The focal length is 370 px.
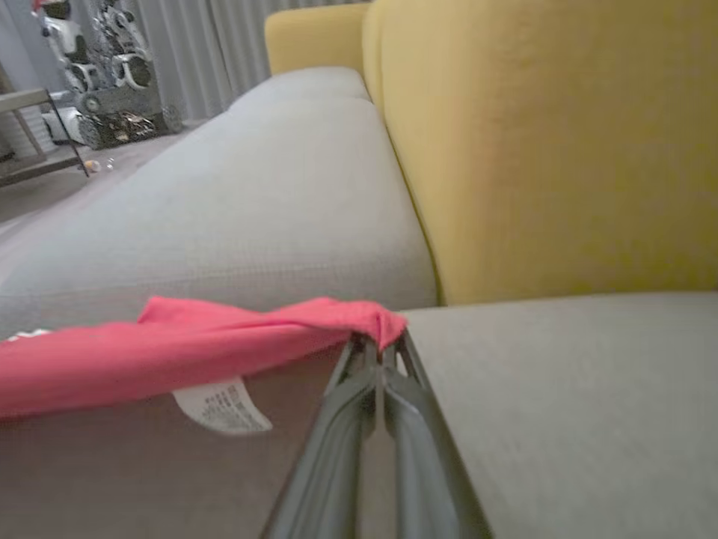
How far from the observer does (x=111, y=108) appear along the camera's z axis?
277.6 centimetres

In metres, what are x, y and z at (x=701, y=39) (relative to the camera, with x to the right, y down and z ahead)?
(0.253, -0.171, 0.261)

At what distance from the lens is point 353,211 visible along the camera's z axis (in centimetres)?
52.4

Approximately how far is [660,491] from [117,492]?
0.822ft

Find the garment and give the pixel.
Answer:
(123, 359)

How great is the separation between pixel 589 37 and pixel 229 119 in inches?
42.52

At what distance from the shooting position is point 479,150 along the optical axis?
338mm

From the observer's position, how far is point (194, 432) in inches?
7.46

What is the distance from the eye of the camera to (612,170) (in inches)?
12.37

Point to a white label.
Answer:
[223,407]

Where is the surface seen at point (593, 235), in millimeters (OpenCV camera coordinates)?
(227, -33, 349)

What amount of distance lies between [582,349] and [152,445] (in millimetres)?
263

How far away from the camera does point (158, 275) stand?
0.442 meters

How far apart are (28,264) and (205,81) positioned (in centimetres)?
330.3

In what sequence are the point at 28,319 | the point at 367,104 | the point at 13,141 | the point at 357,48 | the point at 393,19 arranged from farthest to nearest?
the point at 13,141, the point at 357,48, the point at 367,104, the point at 393,19, the point at 28,319

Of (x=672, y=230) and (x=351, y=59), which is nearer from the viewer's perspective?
(x=672, y=230)

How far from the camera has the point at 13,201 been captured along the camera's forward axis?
1.911 meters

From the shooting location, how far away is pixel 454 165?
38.3cm

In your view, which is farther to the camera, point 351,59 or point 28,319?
point 351,59
